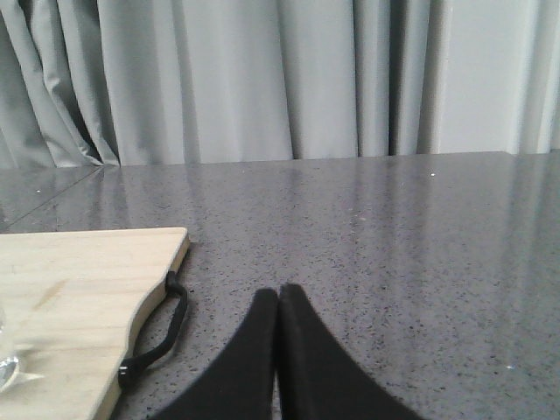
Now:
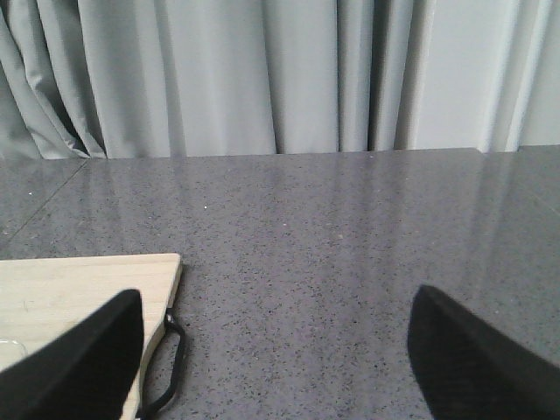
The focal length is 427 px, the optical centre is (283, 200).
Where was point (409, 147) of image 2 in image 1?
[433, 151]
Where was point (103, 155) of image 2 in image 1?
[117, 162]
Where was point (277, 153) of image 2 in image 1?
[294, 159]
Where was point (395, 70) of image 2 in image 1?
[415, 70]
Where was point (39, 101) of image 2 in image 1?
[56, 105]
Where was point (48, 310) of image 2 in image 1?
[37, 272]
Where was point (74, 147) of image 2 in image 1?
[88, 154]
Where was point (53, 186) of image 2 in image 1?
[63, 185]
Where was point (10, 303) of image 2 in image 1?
out of view
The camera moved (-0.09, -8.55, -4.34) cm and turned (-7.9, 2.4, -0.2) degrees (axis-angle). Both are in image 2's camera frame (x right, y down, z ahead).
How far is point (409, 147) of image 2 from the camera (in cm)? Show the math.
Same point in image 1: (433, 151)
Lens distortion: small
With the camera's turn undone = (433, 151) rotated by (7.9, -2.4, 0.2) degrees = (417, 92)
Disparity in y = 92 − 147 = -55 px
Pixels from centre = 92 − 200 = -108 px
Depth = (focal length × move down − pixels from centre × move ahead) / disparity = (427 × (-8.55) − (-108) × (-4.34)) / (-55) = (-3650.85 − 468.72) / (-55) = -4119.57 / (-55) = 74.9 cm
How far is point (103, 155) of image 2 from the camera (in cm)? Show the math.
Same point in image 1: (117, 162)
Lens distortion: small
With the camera's turn undone = (117, 162) rotated by (7.9, -2.4, 0.2) degrees = (92, 100)
Disparity in y = 100 − 155 = -55 px
Pixels from centre = 100 − 200 = -100 px
Depth = (focal length × move down − pixels from centre × move ahead) / disparity = (427 × (-8.55) − (-100) × (-4.34)) / (-55) = (-3650.85 − 434) / (-55) = -4084.85 / (-55) = 74.3 cm
